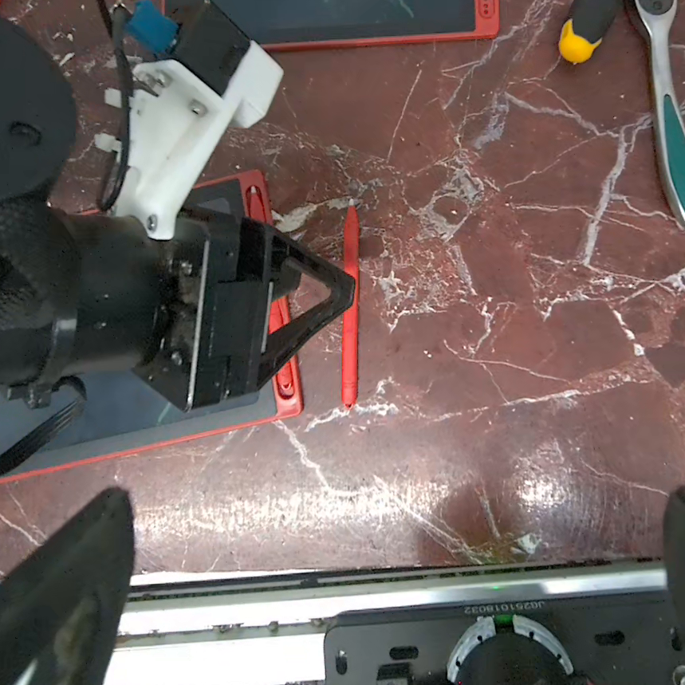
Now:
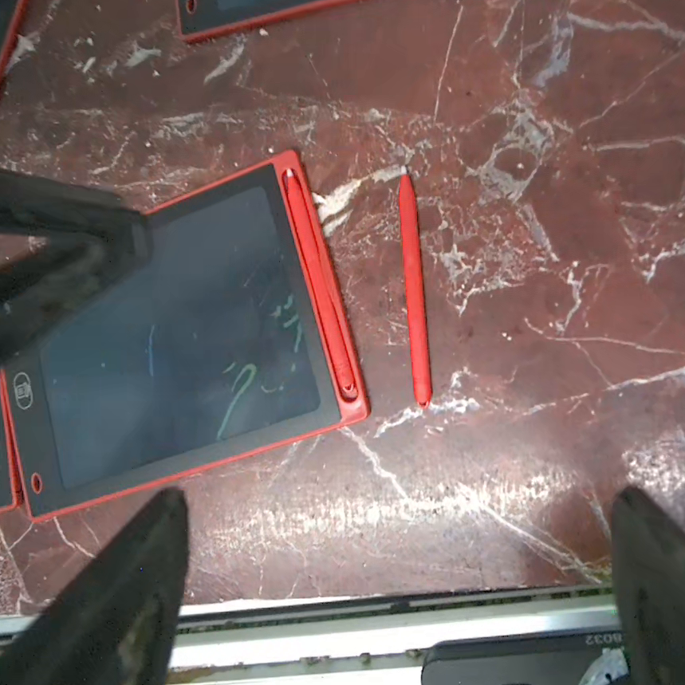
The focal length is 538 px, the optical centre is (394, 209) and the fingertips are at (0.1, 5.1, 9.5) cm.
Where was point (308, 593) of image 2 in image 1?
[228, 567]
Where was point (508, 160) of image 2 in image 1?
[444, 206]
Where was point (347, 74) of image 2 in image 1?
[315, 110]
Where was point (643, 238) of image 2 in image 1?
[544, 284]
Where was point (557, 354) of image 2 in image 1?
[466, 372]
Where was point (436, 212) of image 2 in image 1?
[379, 241]
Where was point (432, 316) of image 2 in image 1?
[365, 331]
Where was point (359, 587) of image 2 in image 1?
[275, 563]
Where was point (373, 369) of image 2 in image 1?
[310, 372]
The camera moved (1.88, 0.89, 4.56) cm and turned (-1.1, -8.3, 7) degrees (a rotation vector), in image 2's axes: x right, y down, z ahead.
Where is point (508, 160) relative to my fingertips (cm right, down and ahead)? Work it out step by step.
Same point in image 1: (444, 206)
Lens distortion: small, but non-square pixels can throw off triangulation
Depth by eye ≈ 28.3 cm
Right of the camera ≈ 6.0 cm
Down from the camera ≈ -2.4 cm
From the fingertips = (right, down, depth) - fingertips = (6.0, -2.4, 28.3) - (0.1, 5.1, 9.5) = (5.9, -7.5, 18.8) cm
Between the fingers? no
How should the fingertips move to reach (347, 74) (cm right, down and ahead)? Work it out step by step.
Same point in image 1: (315, 110)
Lens distortion: small
Corrected for the turn = (315, 110) rotated by (1.1, 8.3, -7) degrees = (381, 106)
Disparity in x = 381 - 347 = 34 px
Pixels from centre = 381 - 394 = -13 px
Depth = (focal length * move right - pixels from centre * move ahead) / disparity = (538 * 1.88 - (-13) * 4.56) / 34 = (1011.44 - (-59.28)) / 34 = 1070.72 / 34 = 31.5 cm
Right of the camera ≈ -2.7 cm
Down from the camera ≈ -7.3 cm
From the fingertips = (right, down, depth) - fingertips = (-2.7, -7.3, 31.5) - (0.1, 5.1, 9.5) = (-2.8, -12.4, 22.0) cm
Between the fingers? no
